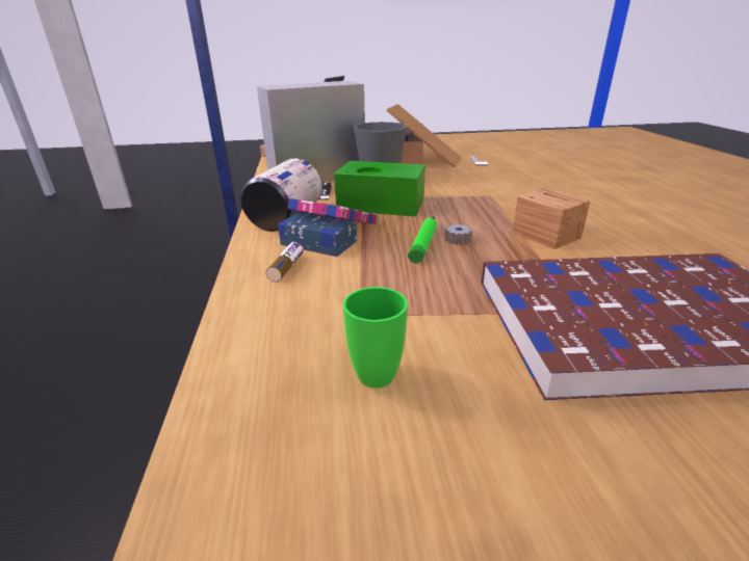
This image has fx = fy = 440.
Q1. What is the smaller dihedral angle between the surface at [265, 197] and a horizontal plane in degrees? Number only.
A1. 90

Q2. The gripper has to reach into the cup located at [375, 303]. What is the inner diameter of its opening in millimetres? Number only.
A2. 41

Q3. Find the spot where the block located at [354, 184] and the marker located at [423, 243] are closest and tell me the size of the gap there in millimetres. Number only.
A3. 33

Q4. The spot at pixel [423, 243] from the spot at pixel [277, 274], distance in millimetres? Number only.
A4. 172

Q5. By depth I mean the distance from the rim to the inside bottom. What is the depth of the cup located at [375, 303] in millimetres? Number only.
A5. 59

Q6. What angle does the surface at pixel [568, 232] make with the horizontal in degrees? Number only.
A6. 90

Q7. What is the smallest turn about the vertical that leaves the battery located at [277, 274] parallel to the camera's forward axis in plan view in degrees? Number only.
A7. 13

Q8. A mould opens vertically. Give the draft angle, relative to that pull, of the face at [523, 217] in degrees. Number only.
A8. 0

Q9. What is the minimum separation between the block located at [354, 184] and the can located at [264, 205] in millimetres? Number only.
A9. 21

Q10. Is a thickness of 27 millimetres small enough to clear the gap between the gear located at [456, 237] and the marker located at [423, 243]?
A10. Nope.

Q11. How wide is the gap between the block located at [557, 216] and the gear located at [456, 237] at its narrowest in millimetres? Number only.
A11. 61

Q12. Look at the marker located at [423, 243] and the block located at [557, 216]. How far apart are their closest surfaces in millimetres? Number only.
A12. 99

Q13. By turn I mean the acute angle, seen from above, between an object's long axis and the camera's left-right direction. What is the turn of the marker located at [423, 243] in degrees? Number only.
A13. 74

